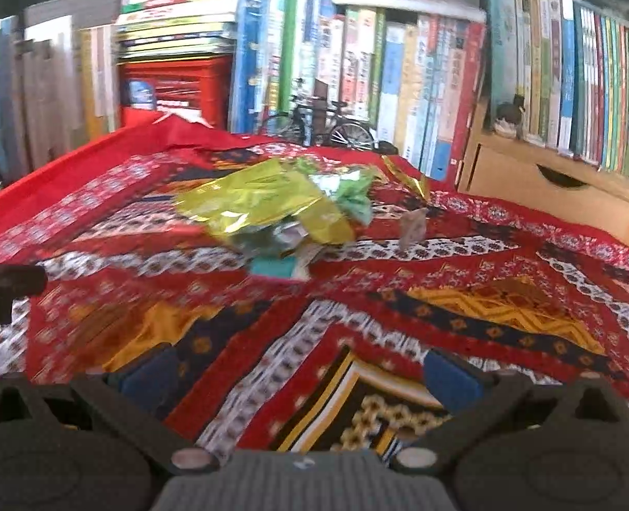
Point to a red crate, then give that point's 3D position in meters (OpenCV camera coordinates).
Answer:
(175,90), at (-0.228, -0.272, 0.568)

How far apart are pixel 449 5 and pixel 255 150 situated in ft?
1.11

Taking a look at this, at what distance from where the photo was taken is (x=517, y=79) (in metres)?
0.43

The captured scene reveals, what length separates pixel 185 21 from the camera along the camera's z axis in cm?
50.3

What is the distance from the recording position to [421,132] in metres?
0.51

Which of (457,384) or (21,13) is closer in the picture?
(457,384)

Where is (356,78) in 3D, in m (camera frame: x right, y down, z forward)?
(0.060, -0.251, 0.506)

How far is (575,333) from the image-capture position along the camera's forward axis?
0.946ft

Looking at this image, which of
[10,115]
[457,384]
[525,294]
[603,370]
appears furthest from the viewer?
[10,115]

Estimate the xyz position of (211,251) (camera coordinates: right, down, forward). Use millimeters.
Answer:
(-97, -3, 356)

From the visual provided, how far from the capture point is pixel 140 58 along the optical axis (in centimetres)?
55.0

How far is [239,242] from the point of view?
31.6 cm

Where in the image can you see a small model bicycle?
(318,126)

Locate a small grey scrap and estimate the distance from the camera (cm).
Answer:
(414, 228), 38.1 cm

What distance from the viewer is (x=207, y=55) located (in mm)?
502

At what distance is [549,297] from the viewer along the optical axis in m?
0.33

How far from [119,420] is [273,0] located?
0.55 meters

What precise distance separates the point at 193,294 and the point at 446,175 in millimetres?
371

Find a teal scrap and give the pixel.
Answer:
(276, 267)

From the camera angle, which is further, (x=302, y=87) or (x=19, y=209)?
(x=302, y=87)

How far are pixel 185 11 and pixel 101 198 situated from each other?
332 mm

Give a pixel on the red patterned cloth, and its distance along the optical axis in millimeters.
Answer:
[491, 298], 331 millimeters
